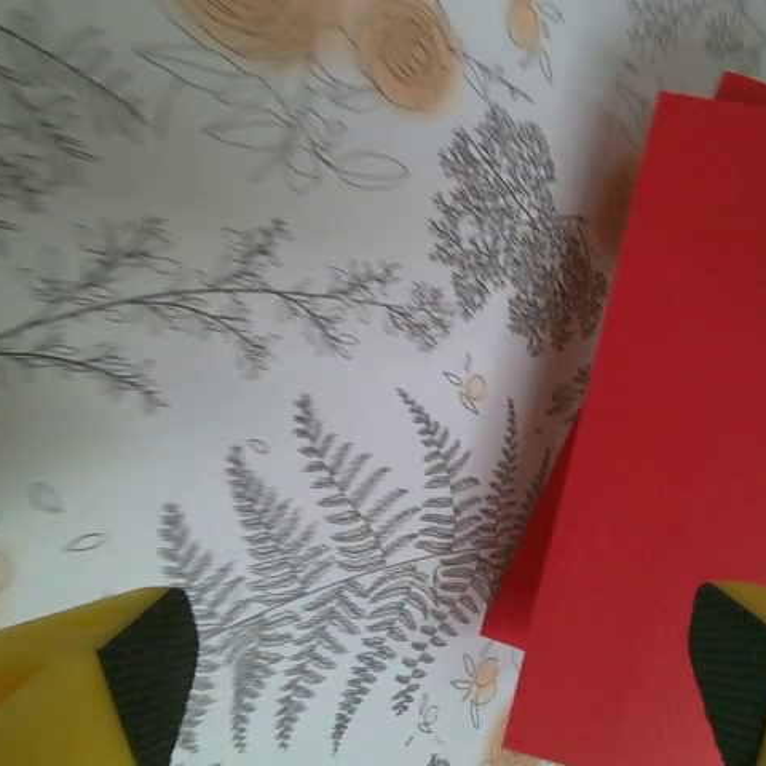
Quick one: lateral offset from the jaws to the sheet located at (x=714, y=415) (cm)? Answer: right: 7.5 cm
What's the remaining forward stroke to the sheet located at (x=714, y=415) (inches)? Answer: 3.1 in
